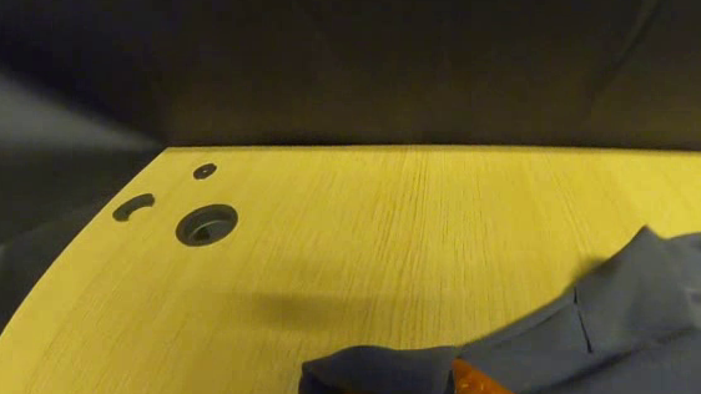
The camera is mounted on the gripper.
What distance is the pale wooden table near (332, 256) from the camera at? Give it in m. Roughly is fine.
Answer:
0.27 m
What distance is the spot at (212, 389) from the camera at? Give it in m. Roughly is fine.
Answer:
0.19 m
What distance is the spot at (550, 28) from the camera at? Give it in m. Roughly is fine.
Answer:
0.23 m
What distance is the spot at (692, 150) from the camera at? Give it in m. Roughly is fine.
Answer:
0.29 m
